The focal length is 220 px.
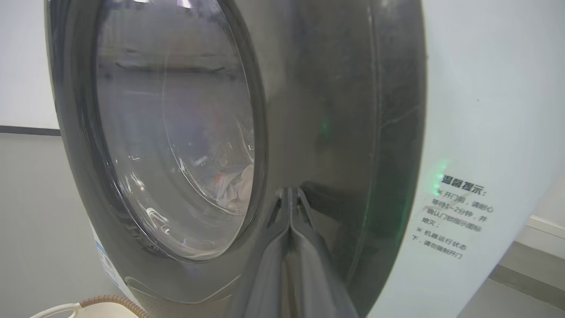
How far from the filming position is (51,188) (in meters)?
0.725

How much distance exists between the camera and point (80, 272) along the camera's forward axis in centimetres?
48.9

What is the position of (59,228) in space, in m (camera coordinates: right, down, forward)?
(-0.635, 0.203, 0.587)

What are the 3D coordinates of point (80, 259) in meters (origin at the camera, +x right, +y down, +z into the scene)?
(-0.502, 0.257, 0.516)

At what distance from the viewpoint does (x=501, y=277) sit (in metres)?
0.723

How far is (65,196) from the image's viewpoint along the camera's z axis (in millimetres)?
701

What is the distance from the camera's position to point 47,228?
57.6 cm

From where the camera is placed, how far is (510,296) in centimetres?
65.2

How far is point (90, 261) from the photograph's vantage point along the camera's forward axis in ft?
1.700

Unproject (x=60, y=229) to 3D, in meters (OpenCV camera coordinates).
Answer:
(-0.630, 0.206, 0.585)

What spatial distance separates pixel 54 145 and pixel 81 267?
81.9 cm

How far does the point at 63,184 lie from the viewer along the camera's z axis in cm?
74.2

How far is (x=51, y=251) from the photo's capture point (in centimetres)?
52.1
